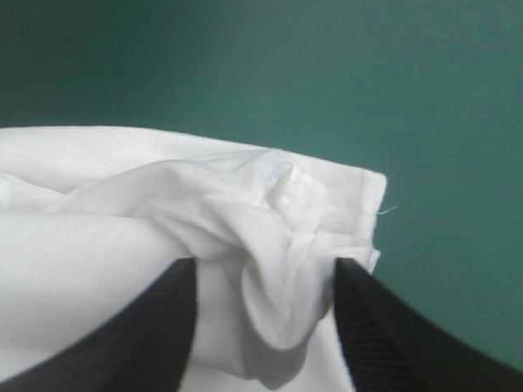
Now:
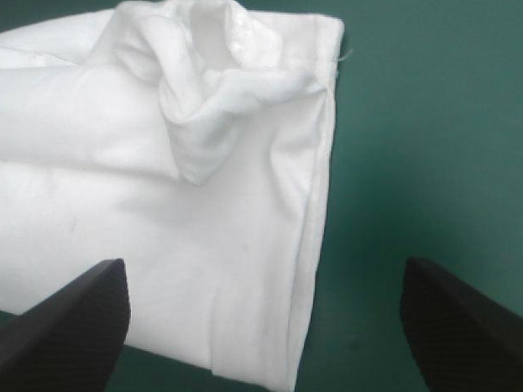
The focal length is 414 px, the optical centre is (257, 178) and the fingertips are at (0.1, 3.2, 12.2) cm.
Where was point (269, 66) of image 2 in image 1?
[315, 220]
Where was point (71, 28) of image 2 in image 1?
[47, 144]
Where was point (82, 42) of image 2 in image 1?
[66, 164]
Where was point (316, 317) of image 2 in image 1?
out of view
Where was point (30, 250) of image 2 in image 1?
out of view
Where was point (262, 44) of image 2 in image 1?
[309, 198]
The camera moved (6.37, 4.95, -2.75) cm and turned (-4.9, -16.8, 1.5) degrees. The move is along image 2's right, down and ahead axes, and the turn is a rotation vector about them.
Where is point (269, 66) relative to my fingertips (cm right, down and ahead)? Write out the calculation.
Same point in image 1: (315, 220)
Lens distortion: small
Without the rotation = (315, 220) rotated by (4.9, 16.8, -1.5) degrees = (448, 183)
Disparity in x = 448 - 269 = 179 px
Pixels from centre = 448 - 257 = 191 px
Depth = (focal length × move right - pixels from centre × move ahead) / disparity = (414 × 6.37 - 191 × (-2.75)) / 179 = (2637.18 - (-525.25)) / 179 = 3162.43 / 179 = 17.7 cm
Right of the camera = (x - centre x) × depth / focal length = (269 - 257) × 17.7 / 414 = 0.5 cm
Down from the camera = (y - centre y) × depth / focal length = (66 - 178) × 17.7 / 414 = -4.8 cm
Offset = (right, down, depth) - fingertips = (0.5, -4.8, 17.7) - (0.1, 3.2, 12.2) = (0.4, -8.0, 5.5) cm
Between the fingers? no
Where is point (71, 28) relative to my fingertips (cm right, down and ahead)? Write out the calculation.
Same point in image 1: (47, 144)
Lens distortion: small
Without the rotation = (47, 144) rotated by (4.9, 16.8, -1.5) degrees = (181, 116)
Disparity in x = 181 - 71 = 110 px
Pixels from centre = 181 - 257 = -76 px
Depth = (focal length × move right - pixels from centre × move ahead) / disparity = (414 × 6.37 - (-76) × (-2.75)) / 110 = (2637.18 - 209) / 110 = 2428.18 / 110 = 22.1 cm
Right of the camera ≈ -9.8 cm
Down from the camera ≈ -7.9 cm
Offset = (right, down, depth) - fingertips = (-9.8, -7.9, 22.1) - (0.1, 3.2, 12.2) = (-9.9, -11.1, 9.9) cm
Between the fingers? no
